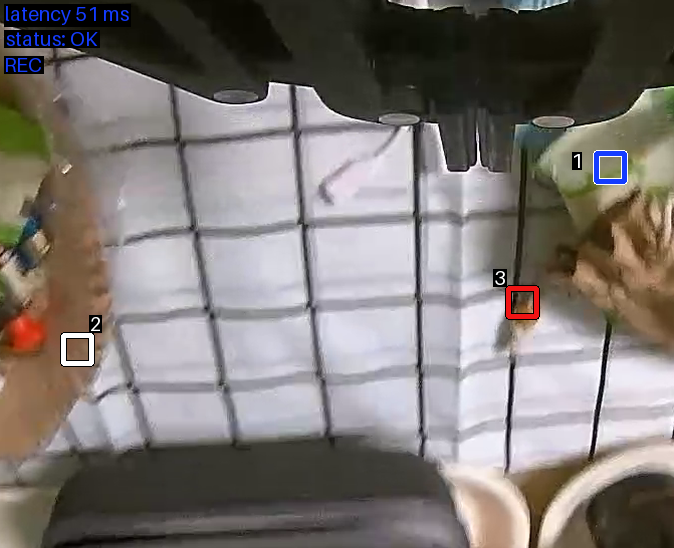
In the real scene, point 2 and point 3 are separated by 20.0 cm, point to point.
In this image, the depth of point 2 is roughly 32.0 cm.
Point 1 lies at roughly 26.7 cm from the camera.
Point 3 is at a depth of 32.8 cm.
